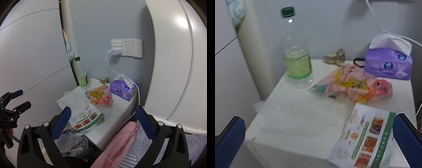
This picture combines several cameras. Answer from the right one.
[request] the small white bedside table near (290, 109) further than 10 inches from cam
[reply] yes
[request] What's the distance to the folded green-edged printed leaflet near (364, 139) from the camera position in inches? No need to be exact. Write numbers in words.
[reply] fourteen inches
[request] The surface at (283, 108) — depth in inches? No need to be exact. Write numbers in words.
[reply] seventeen inches
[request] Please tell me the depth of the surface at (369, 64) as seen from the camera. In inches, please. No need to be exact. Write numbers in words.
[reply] nineteen inches
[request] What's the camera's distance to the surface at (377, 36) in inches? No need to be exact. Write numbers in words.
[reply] nineteen inches
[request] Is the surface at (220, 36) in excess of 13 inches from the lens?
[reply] yes
